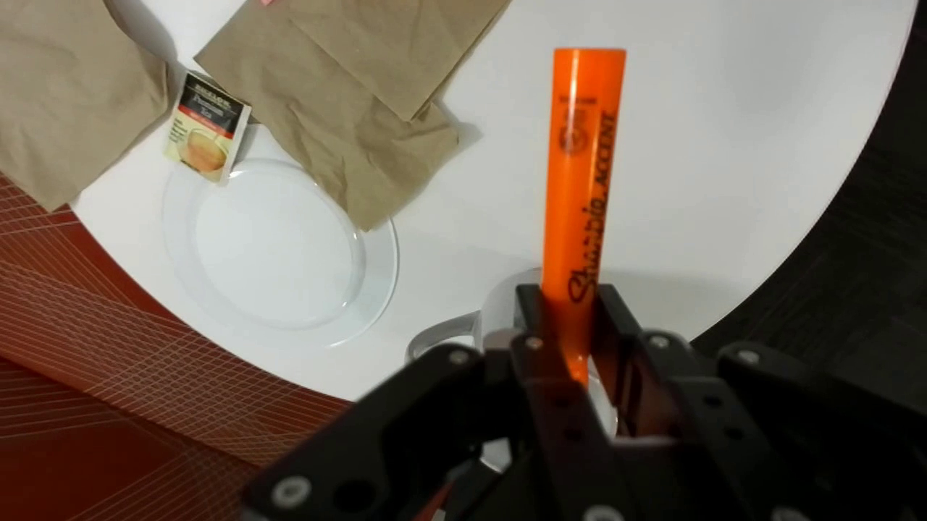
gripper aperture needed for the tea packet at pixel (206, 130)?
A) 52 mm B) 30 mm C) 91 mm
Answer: A
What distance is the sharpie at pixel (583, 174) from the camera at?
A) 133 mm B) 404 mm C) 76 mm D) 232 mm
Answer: A
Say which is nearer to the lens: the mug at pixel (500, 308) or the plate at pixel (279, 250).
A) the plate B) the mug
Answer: B
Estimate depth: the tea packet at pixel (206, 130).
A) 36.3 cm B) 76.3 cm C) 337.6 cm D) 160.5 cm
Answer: A
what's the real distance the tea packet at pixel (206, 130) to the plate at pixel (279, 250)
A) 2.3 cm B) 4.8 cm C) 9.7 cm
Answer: C
